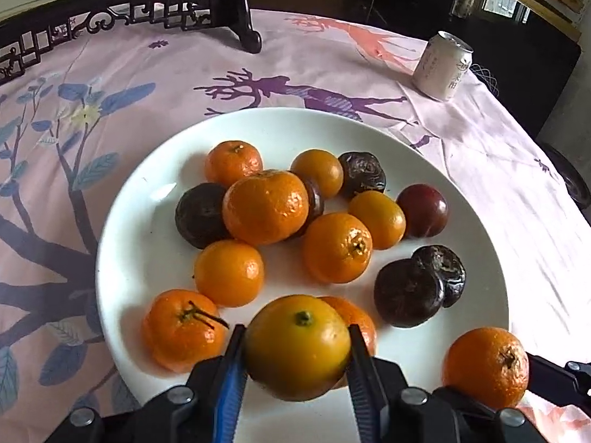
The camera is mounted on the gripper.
Splitting the image down the middle and listing items per half, on which half's list, left or right, does the white plate near 143,240 not appear?
A) left
B) right
=> B
Which side edge of the image is the white plate near 143,240 not close to, left or right?
A) left
B) right
=> B
